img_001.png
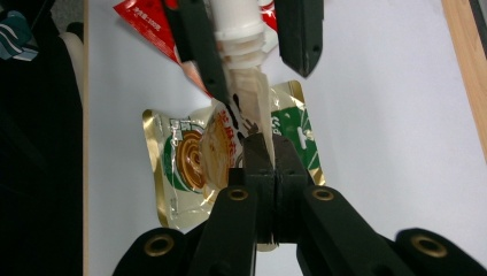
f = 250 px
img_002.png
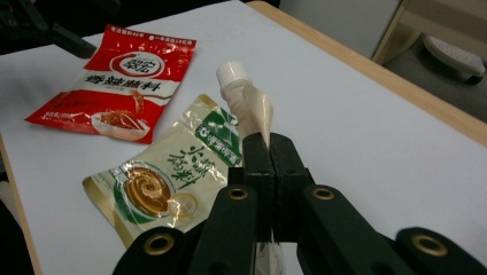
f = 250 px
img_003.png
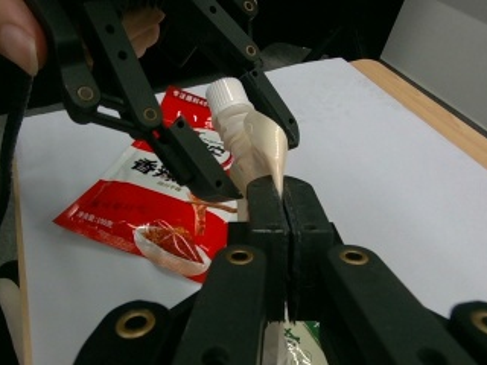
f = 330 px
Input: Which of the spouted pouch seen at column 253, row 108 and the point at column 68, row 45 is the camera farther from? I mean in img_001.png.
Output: the point at column 68, row 45
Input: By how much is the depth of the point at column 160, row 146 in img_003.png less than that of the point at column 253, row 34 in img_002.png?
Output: 36.0 cm
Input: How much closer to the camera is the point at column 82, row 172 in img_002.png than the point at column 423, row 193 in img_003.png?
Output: 9.0 cm
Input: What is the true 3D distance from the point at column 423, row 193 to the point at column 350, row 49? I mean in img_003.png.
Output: 133.6 cm
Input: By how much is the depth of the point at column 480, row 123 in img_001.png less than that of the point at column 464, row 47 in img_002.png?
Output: 73.0 cm
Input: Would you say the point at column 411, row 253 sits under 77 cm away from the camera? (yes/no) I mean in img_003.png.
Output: yes
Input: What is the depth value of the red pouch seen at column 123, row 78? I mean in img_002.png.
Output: 37.2 cm
